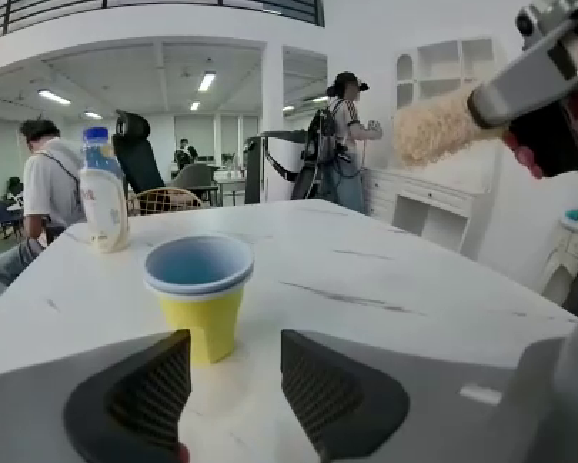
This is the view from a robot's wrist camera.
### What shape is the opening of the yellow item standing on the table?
Its opening is round.

### what depth is pixel (281, 50) at
Measure in inches. Just the number.
96.7

### For pixel (391, 253) and pixel (194, 107), which is farther from the camera?
pixel (194, 107)

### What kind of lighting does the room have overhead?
The room is brightly lit by long white ceiling lights.

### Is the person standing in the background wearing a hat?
Yes, a dark hat.

### How far do you reckon the cup at pixel (199, 293) is from pixel (391, 253) in inches? Just the number.
13.2

### I wonder if pixel (63, 295) is further away from the camera than the cup at pixel (199, 293). Return a boolean.
True

